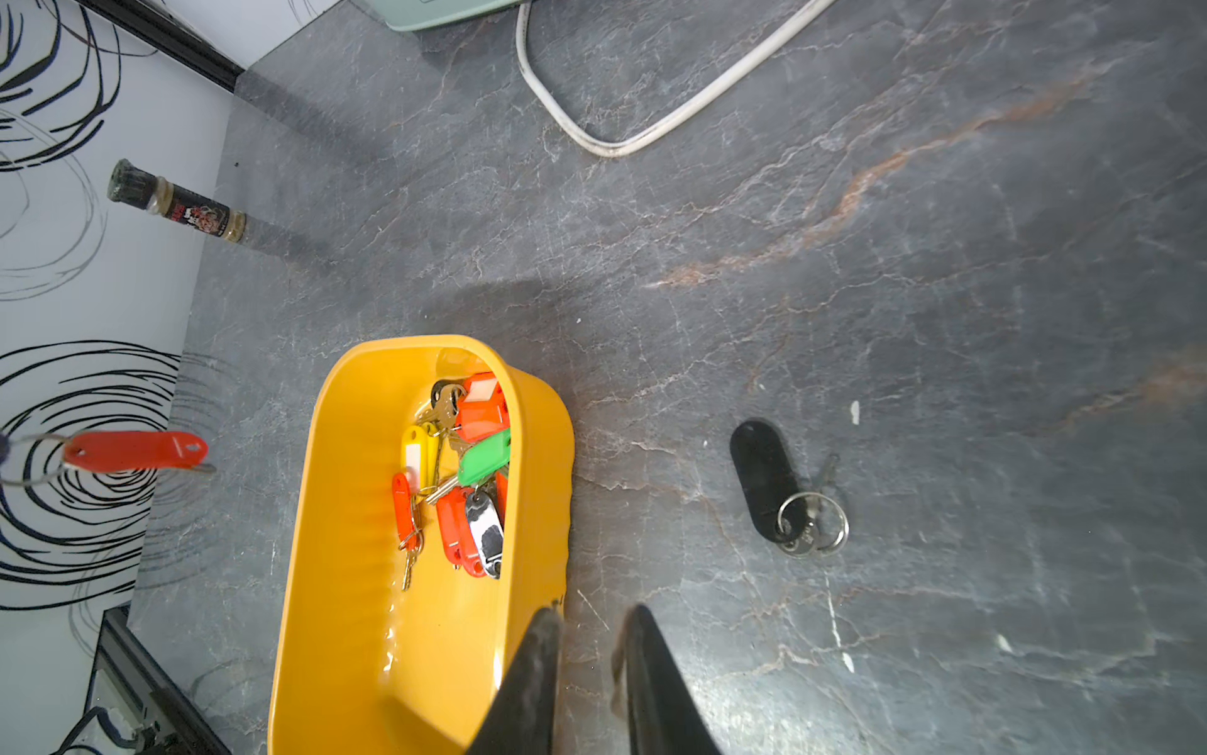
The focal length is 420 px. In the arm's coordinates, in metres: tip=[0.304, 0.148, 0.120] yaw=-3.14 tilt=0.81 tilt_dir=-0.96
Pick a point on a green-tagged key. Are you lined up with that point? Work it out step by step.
Green-tagged key: at (488, 457)
Spot straight below the gripper: (722, 535)
Offset right in the picture ≈ -0.126 m
Offset up in the picture ≈ 0.031 m
Picture right, in the arm's axes = (cos(yaw), sin(yaw)) = (cos(-3.14), sin(-3.14)) = (-1.000, -0.002)
Picture up, in the arm's axes = (-sin(yaw), cos(yaw)) = (0.002, -1.000)
Move = offset right × picture right + offset up × picture up = -0.126 × (-1.000, -0.002) + 0.031 × (0.002, -1.000) = (0.126, -0.031) m
Target = tip + move = (0.304, 0.148) + (0.126, -0.031) = (0.430, 0.117) m
Distance to move = √(0.126² + (-0.031)²) = 0.130 m
Lined up (within 0.02 m)? 0.130 ≥ 0.02, so no
